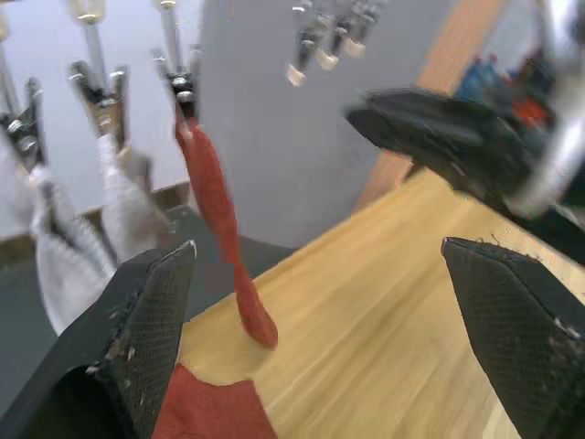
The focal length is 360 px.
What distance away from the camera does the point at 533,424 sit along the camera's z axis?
6.7cm

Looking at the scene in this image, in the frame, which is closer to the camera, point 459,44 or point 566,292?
point 566,292

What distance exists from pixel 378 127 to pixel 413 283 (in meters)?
0.254

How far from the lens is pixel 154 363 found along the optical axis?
7.1cm

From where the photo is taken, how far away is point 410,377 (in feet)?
1.026

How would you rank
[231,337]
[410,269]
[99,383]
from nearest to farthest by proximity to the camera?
[99,383] < [231,337] < [410,269]

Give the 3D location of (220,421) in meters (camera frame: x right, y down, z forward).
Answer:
(-0.046, 0.136, 0.238)

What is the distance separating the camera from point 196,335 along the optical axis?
0.287 m

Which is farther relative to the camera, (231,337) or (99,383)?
(231,337)

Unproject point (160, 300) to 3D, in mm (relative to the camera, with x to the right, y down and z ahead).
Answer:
(-27, 17, 75)

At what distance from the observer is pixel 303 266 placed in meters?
0.368

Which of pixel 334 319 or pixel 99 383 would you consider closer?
pixel 99 383

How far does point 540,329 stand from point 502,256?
0.020 metres

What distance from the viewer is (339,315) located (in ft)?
1.110

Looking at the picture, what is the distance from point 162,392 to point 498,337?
0.241ft

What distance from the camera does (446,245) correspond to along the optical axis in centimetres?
10.6

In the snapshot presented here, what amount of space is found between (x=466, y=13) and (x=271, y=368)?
0.454 metres

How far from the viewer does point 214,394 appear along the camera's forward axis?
247 millimetres

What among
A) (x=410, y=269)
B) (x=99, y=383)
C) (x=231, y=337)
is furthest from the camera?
(x=410, y=269)

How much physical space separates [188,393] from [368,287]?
0.670 ft

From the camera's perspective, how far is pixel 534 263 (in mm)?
76

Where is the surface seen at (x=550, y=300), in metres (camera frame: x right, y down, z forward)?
(0.048, 0.015, 0.065)
